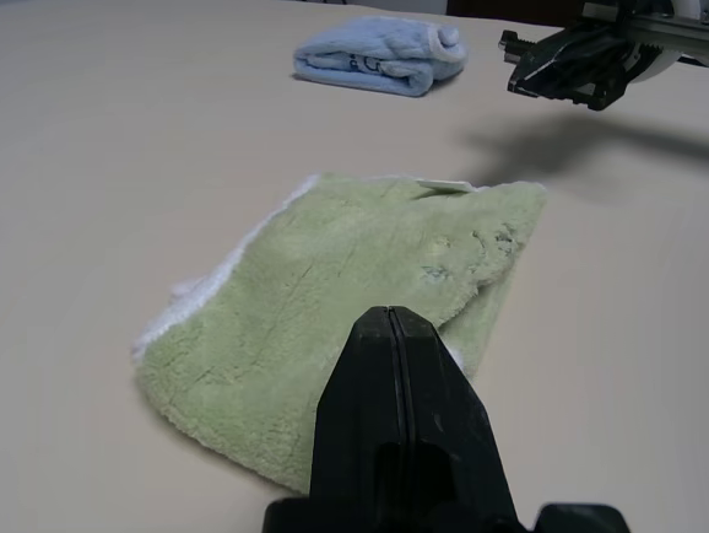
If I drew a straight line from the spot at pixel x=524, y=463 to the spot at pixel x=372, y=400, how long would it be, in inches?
approx 4.7 inches
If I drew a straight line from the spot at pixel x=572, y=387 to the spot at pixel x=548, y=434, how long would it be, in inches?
approx 1.1 inches
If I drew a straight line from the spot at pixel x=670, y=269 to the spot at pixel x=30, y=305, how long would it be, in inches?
approx 13.2 inches
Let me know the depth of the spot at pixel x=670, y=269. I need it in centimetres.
Roughly 26.0 centimetres from the viewpoint.
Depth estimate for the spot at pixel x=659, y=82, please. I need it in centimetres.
The depth is 48.0 centimetres.
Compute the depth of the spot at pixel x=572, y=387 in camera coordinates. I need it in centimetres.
The depth is 20.1 centimetres.
